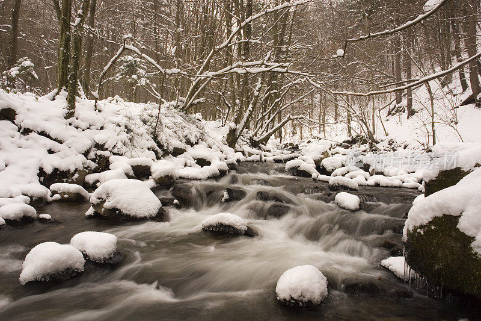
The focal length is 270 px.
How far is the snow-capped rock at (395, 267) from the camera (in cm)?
304.1
